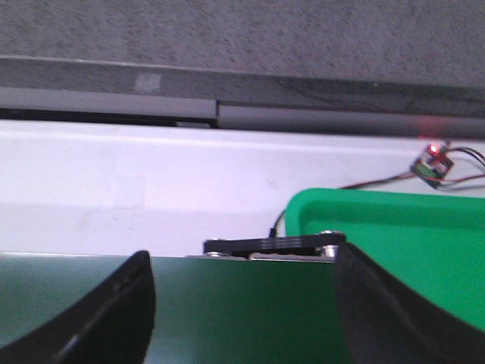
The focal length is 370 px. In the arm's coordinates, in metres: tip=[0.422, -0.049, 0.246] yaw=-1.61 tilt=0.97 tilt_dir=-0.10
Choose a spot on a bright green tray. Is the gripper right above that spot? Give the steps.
Bright green tray: at (427, 238)
Where the gripper would land: (229, 360)
Error right in the picture ≈ 0.198 m
Error up in the picture ≈ 0.120 m
Picture right, in the arm's axes = (cos(yaw), sin(yaw)) = (cos(-1.61), sin(-1.61)) = (-0.039, -0.999)
Picture up, in the arm's axes = (-sin(yaw), cos(yaw)) = (0.999, -0.039)
Move = error right × picture right + error up × picture up = 0.198 × (-0.039, -0.999) + 0.120 × (0.999, -0.039) = (0.112, -0.202) m
New position = tip + move = (0.422, -0.049) + (0.112, -0.202) = (0.534, -0.251) m
Length of the move = √(0.112² + (-0.202)²) = 0.231 m
Lined up (within 0.02 m)? 0.231 ≥ 0.02, so no
